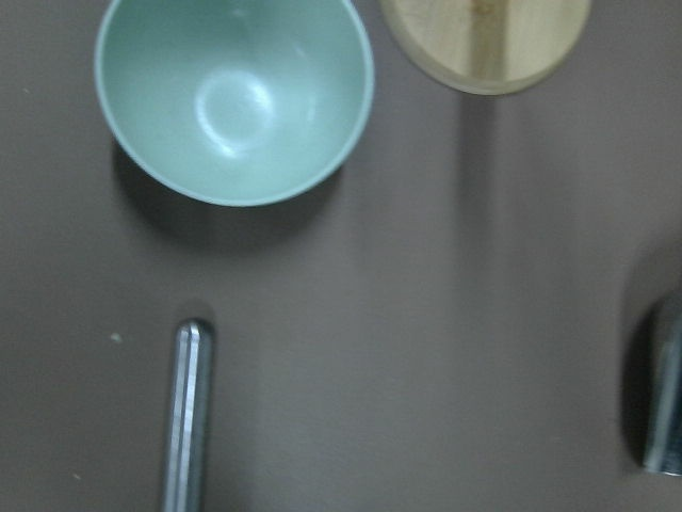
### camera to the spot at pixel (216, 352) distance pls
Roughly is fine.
0.29 m

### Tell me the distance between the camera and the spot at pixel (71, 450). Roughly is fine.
0.28 m

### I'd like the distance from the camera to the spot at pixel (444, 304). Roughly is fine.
0.32 m

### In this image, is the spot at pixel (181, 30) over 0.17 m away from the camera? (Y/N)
Y

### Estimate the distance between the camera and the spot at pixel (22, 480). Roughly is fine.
0.27 m

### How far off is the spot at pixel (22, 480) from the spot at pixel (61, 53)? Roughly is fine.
0.24 m

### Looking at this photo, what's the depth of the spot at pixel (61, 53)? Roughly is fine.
0.28 m

